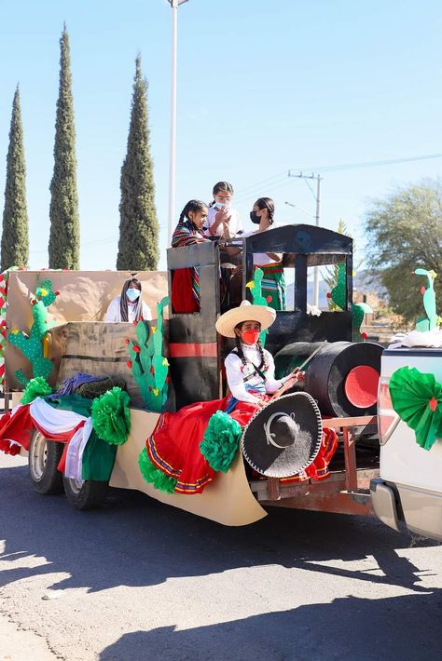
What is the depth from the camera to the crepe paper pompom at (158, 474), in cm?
607.4
